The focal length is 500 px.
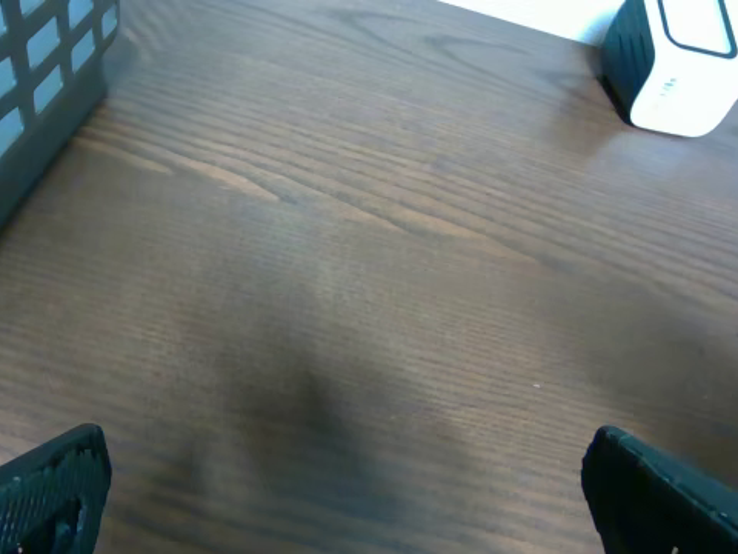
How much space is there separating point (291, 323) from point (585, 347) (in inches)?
6.22

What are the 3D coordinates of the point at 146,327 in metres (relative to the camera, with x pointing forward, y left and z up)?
(0.214, 0.098, -0.022)

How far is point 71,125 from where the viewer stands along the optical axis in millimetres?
255

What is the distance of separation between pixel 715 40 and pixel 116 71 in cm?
45.9

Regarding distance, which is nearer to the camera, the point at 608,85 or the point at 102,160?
the point at 102,160

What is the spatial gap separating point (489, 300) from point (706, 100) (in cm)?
30.0

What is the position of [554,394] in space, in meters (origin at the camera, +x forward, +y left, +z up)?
(0.249, -0.090, -0.058)

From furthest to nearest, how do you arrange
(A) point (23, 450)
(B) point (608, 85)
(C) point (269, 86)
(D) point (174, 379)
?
(B) point (608, 85)
(C) point (269, 86)
(D) point (174, 379)
(A) point (23, 450)

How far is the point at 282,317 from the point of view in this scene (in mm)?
235

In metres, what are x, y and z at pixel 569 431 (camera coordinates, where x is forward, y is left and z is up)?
(0.239, -0.094, -0.073)

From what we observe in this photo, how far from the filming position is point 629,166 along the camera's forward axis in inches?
15.65

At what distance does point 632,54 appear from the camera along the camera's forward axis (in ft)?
1.44

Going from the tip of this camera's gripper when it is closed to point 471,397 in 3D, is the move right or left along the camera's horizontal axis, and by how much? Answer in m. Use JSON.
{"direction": "right", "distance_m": 0.053}

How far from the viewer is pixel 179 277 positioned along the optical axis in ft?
0.77

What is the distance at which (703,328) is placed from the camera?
30.6 centimetres

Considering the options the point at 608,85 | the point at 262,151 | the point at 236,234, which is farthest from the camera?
the point at 608,85

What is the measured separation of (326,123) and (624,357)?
23.0 cm

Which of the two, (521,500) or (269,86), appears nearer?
(521,500)

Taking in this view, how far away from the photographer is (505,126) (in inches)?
15.31

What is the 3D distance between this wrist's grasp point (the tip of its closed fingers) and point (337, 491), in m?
0.11

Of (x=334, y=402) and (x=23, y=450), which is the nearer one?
(x=23, y=450)

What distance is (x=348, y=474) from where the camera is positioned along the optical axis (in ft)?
0.66

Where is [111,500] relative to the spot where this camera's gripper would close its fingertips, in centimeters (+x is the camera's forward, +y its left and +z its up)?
(7.7, 8.6, -4.6)

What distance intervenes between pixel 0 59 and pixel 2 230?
0.08 meters

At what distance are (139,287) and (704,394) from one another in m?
0.30

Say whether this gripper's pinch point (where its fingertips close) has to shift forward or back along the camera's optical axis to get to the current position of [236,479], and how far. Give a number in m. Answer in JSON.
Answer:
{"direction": "forward", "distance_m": 0.092}

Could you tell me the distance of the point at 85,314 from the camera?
210mm
